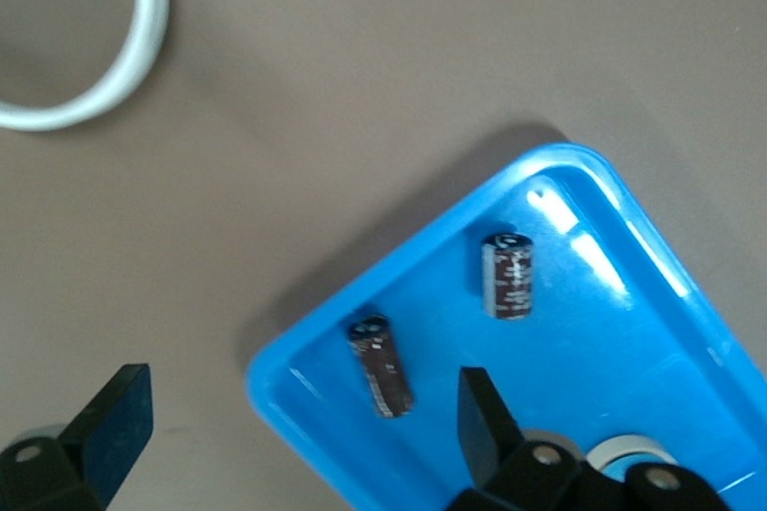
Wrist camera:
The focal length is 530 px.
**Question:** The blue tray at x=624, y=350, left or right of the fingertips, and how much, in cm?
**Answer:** Should be 20.2 centimetres to the right.

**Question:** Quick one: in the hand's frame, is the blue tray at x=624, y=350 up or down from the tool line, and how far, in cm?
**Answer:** Shift 5.7 centimetres down.

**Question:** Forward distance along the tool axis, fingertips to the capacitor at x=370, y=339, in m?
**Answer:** Roughly 0.157 metres.

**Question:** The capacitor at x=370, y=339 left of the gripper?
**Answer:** no

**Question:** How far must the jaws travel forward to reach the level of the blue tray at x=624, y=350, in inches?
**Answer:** 7.2 inches forward.

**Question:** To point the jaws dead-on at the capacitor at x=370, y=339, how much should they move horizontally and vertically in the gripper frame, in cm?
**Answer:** Go 3.0 centimetres to the right and 4.0 centimetres down.

